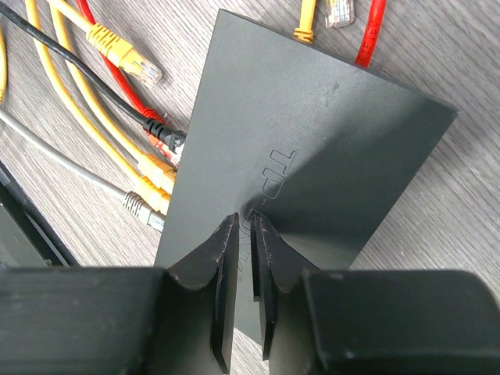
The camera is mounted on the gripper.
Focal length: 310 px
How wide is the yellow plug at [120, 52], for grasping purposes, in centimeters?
1.6 cm.
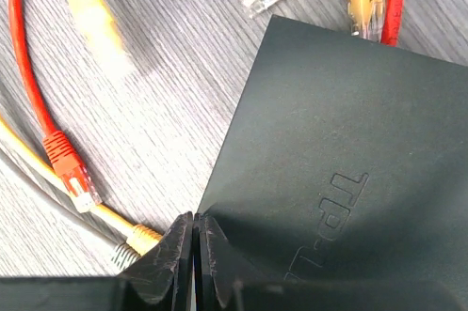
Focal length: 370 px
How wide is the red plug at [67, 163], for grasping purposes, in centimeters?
1.4 cm.
